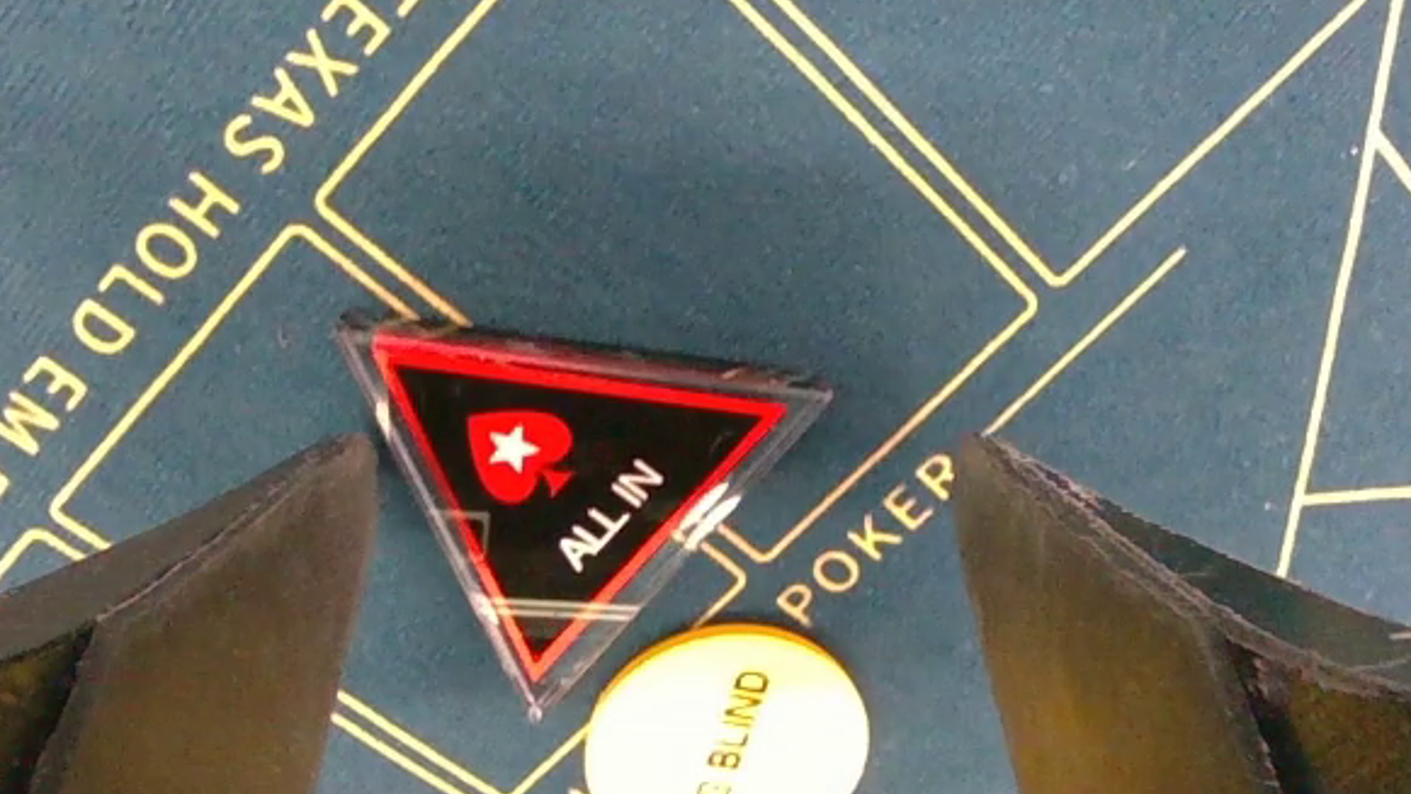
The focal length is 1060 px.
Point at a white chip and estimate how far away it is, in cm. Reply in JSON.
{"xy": [724, 729], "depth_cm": 17.7}
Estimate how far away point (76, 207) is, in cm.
14.1
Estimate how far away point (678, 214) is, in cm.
14.9
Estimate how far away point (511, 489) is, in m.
0.154
